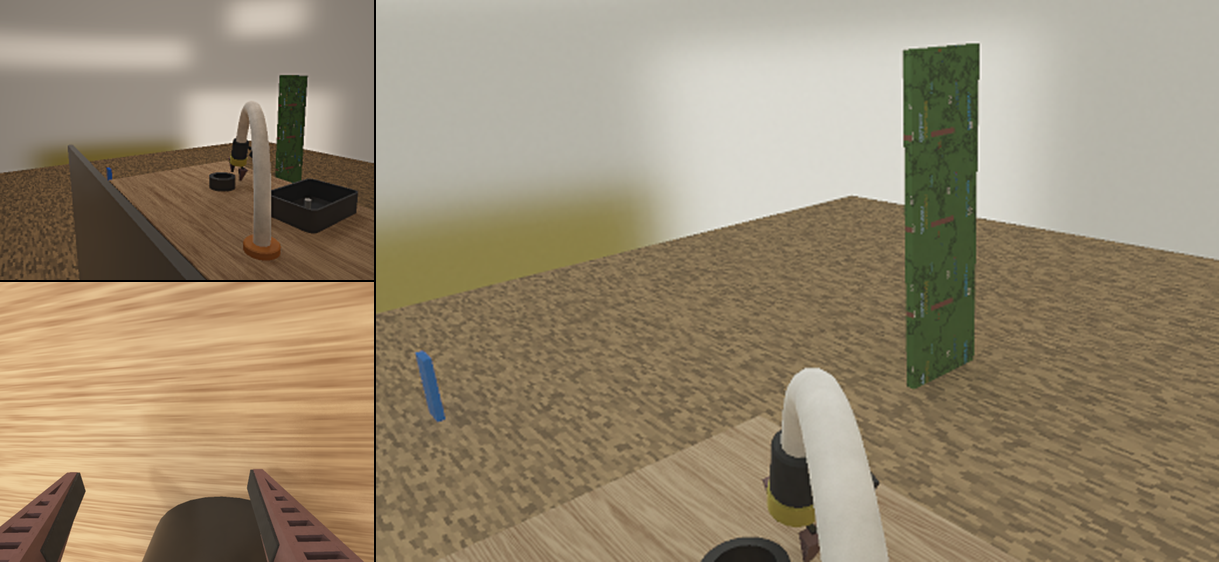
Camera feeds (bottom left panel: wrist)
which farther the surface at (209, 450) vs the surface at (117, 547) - the surface at (117, 547)
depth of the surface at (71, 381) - 4.7 inches
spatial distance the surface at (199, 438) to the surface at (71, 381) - 2.7 inches
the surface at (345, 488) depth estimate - 4.4 inches
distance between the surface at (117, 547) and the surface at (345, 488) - 6.1 inches
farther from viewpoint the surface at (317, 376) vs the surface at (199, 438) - the surface at (199, 438)
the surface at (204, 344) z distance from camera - 3.8 inches
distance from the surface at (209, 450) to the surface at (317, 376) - 2.2 inches
